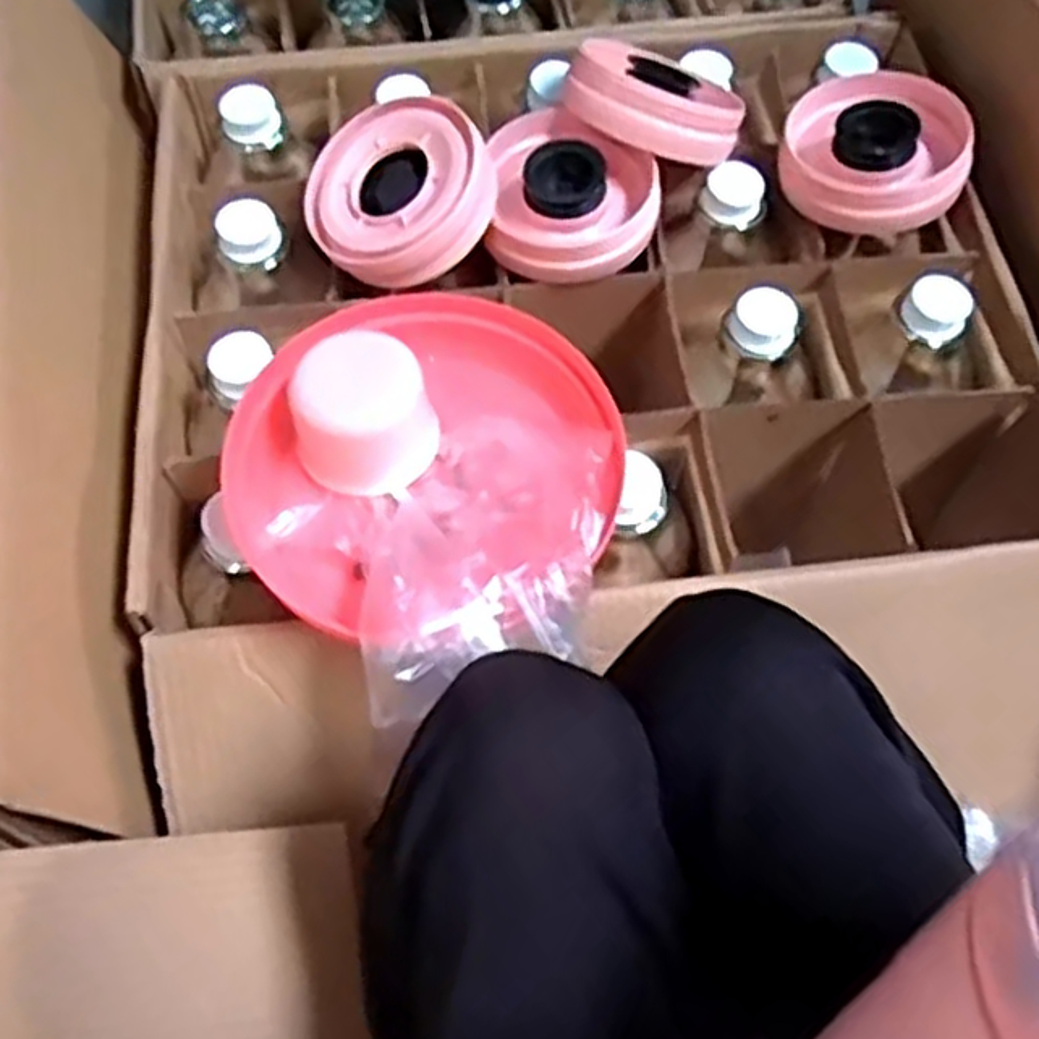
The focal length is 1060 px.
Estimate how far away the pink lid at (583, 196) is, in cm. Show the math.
Edge pixels: (497, 195), (661, 195)
True size ≈ 11.8 cm
Size in the image = 661 - 497 = 164 px
Distance from the camera = focal length * true size / size in the image = 1060 * 11.8 / 164 = 76.3 cm
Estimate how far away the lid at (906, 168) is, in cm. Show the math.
Edge pixels: (777, 154), (973, 154)
True size ≈ 14.4 cm
Size in the image = 973 - 777 = 196 px
Distance from the camera = focal length * true size / size in the image = 1060 * 14.4 / 196 = 77.9 cm
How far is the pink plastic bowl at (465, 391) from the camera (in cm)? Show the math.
Edge pixels: (219, 465), (625, 465)
True size ≈ 23.7 cm
Size in the image = 625 - 219 = 406 px
Distance from the camera = focal length * true size / size in the image = 1060 * 23.7 / 406 = 61.9 cm
